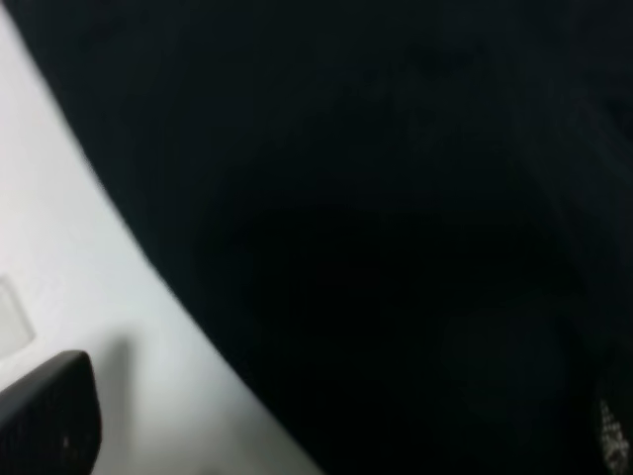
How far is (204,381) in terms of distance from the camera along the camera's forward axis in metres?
0.144

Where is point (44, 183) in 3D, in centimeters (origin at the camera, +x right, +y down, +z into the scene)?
(-6.0, -1.1, 13.4)

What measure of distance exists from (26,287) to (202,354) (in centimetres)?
4.2

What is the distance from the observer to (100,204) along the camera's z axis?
13.9 cm

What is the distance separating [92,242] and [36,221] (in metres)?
0.012

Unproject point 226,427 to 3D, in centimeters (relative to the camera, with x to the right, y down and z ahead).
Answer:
(-2.1, 4.6, 14.5)

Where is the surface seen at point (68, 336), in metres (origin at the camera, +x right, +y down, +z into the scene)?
(-0.054, 0.022, 0.132)

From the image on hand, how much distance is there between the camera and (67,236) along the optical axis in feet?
0.441

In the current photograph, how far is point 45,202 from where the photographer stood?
133 millimetres

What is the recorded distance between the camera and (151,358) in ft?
0.457

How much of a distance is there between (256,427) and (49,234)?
66 mm

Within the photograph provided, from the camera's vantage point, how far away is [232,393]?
14.7 cm

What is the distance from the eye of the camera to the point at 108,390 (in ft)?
0.440

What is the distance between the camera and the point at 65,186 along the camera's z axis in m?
0.136

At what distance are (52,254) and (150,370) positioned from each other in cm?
3.4

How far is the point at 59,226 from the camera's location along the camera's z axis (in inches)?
5.28
